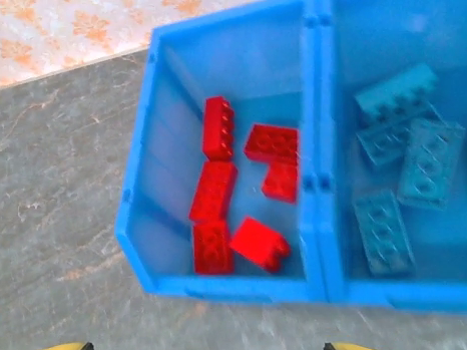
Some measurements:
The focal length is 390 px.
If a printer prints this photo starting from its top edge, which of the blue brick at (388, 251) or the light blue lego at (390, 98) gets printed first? the light blue lego
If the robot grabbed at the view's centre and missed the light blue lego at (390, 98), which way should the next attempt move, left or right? right
